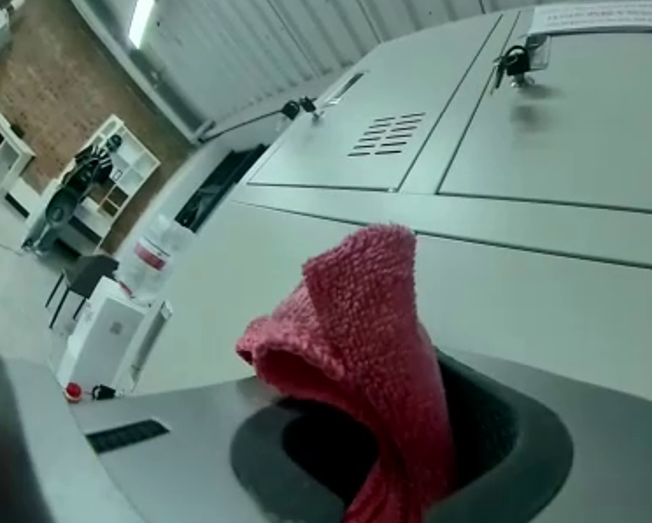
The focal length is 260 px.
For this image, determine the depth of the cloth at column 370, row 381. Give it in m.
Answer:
around 0.061 metres
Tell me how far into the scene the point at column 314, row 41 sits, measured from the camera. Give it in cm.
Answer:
around 172.0 centimetres
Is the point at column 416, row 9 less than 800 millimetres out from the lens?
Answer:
no
